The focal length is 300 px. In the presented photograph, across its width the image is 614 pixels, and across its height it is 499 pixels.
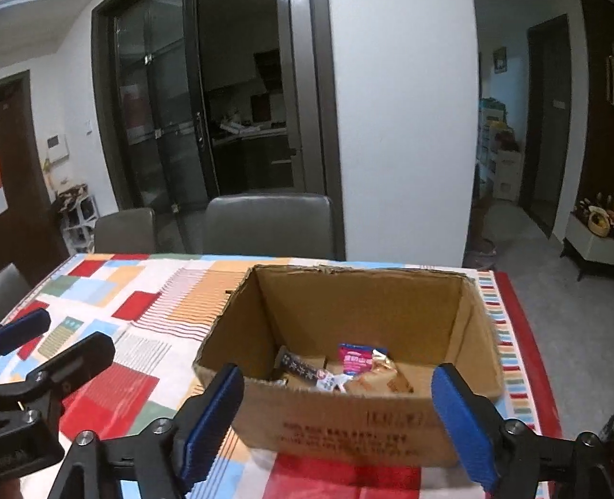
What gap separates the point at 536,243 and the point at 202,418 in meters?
2.775

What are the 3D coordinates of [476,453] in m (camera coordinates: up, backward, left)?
(-0.060, -0.061, -0.050)

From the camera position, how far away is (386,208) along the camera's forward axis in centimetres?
133.1

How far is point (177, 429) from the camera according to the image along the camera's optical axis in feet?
0.230

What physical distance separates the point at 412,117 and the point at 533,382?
1.108 meters

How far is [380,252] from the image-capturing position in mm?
1452

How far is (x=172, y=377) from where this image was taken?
0.385 m

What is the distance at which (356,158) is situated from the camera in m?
1.256

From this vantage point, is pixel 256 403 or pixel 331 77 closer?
pixel 256 403

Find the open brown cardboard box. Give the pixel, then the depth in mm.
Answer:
(348, 428), 196 mm

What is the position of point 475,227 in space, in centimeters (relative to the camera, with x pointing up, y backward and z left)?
(16.1, -162.1, -103.5)

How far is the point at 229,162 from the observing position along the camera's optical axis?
3476 millimetres

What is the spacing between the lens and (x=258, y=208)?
28.75 inches

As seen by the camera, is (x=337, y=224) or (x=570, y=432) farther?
(x=337, y=224)

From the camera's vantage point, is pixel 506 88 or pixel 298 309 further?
pixel 506 88

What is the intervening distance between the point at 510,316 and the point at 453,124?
0.960m

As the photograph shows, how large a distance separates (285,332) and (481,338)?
0.237 meters

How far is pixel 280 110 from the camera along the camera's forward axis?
352.5 cm
